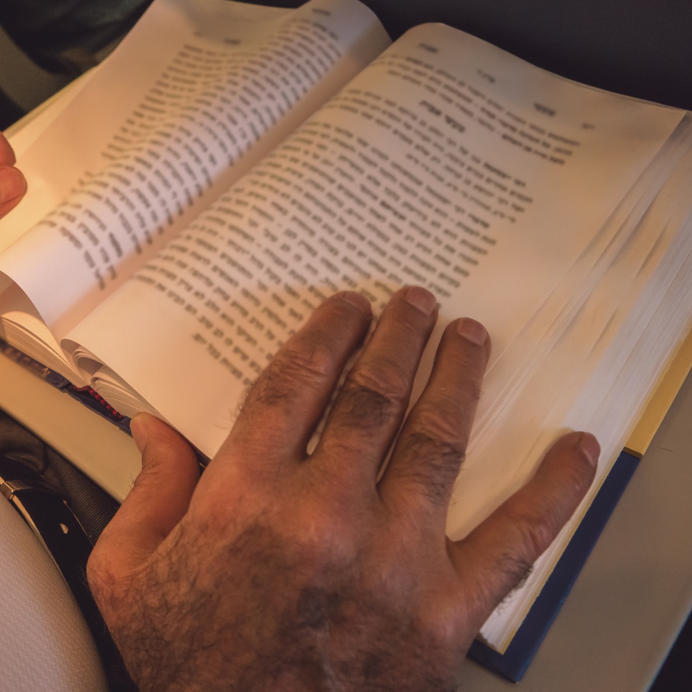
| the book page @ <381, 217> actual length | 9.4 inches. |
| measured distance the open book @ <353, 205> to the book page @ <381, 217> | 0.5 inches. |
